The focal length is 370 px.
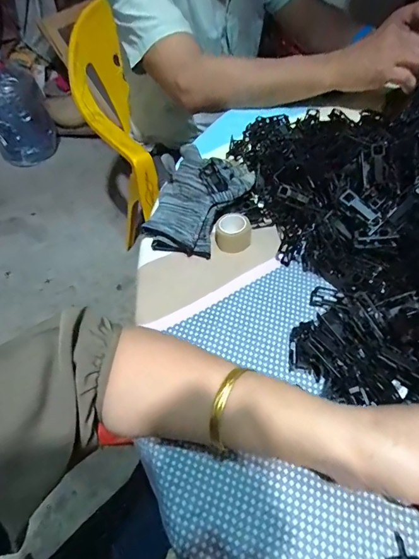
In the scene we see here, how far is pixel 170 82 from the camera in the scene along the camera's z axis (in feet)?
2.232

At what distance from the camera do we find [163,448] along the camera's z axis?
0.280 meters

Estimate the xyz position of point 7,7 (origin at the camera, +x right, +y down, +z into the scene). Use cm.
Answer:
(-97.9, -131.8, 178.9)

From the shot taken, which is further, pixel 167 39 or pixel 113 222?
pixel 113 222

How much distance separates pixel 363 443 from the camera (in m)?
0.199

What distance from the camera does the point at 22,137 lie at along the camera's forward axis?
2.100 m

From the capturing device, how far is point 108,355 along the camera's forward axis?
10.52 inches

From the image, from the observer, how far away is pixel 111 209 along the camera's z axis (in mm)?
1878

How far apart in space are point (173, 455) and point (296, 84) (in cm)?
58.5

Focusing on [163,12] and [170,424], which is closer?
[170,424]

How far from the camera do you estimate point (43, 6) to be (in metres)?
1.993

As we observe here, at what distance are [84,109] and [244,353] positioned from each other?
95.6cm

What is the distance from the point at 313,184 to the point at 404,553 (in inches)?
12.52

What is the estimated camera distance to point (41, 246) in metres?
1.653

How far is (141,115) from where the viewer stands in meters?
1.076

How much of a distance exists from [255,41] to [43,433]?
98.8 cm

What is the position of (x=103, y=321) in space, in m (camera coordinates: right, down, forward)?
(-0.078, 0.031, 0.274)

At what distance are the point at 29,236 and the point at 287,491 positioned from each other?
66.50 inches

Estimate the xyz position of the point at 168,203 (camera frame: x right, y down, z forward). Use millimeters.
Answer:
(-47, -87, 425)

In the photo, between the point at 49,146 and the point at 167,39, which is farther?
the point at 49,146

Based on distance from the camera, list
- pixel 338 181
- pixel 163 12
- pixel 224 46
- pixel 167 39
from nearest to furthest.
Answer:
pixel 338 181
pixel 167 39
pixel 163 12
pixel 224 46

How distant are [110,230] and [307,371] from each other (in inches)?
60.93

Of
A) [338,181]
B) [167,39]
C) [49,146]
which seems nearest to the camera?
[338,181]
